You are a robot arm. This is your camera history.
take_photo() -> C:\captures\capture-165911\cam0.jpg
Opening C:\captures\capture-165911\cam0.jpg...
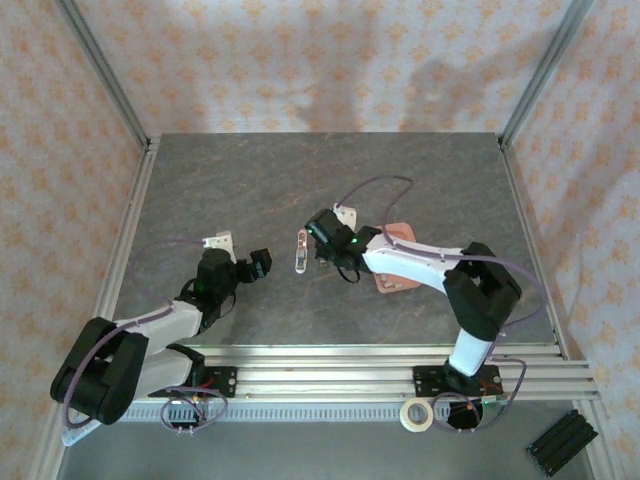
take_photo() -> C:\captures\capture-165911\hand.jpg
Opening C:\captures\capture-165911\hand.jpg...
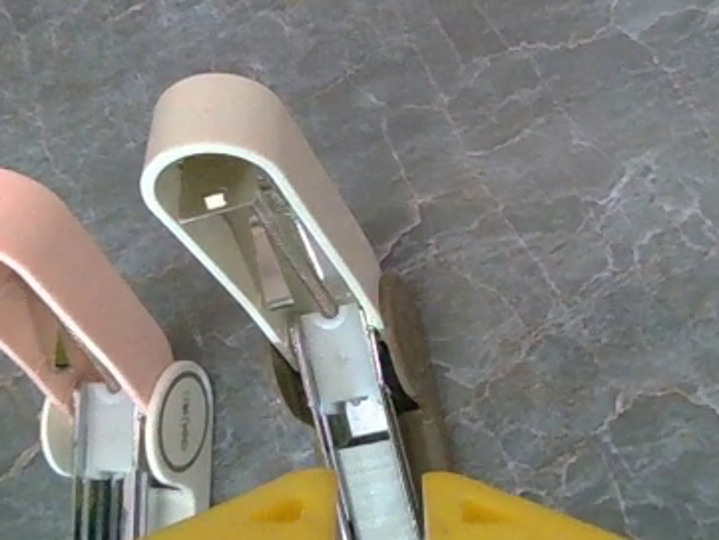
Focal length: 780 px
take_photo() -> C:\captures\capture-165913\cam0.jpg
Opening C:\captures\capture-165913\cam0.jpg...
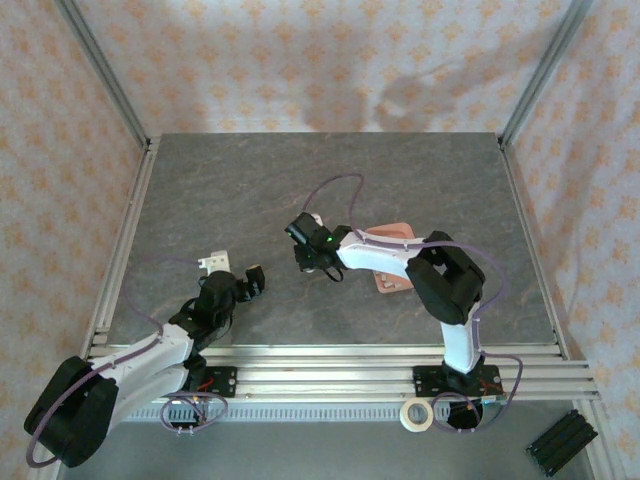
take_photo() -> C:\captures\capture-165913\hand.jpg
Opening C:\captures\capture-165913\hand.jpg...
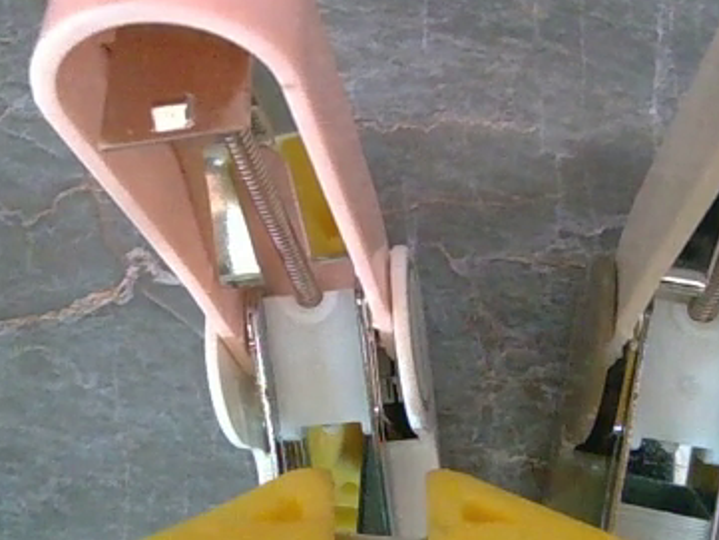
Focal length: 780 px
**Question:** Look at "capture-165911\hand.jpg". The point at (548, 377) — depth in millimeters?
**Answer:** 163 millimeters.

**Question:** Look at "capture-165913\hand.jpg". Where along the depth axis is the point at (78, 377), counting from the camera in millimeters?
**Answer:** 132 millimeters.

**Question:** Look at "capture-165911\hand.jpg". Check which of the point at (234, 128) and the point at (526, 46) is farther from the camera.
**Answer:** The point at (526, 46).

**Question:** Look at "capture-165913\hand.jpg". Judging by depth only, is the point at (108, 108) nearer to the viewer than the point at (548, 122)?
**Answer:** Yes.

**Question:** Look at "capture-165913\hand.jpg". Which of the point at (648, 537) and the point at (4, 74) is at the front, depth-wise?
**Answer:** The point at (648, 537).

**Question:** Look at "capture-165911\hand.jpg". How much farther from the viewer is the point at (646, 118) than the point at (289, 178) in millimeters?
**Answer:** 45 millimeters.

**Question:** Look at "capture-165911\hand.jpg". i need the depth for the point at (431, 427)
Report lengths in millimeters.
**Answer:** 161 millimeters.

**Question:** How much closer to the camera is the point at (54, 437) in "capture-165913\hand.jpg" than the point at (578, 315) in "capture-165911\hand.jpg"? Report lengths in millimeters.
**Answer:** 29 millimeters.

